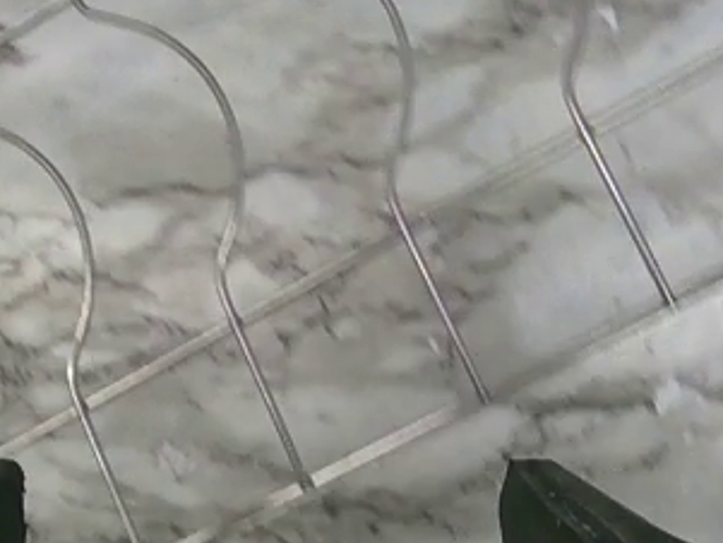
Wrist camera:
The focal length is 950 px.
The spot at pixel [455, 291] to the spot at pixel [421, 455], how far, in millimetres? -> 41
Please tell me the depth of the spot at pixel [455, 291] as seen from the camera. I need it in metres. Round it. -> 0.23
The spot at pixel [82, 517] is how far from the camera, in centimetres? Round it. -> 24
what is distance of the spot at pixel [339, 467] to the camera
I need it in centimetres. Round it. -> 23
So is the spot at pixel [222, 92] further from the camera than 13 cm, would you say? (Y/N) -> Y
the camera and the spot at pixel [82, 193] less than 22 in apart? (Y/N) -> Y
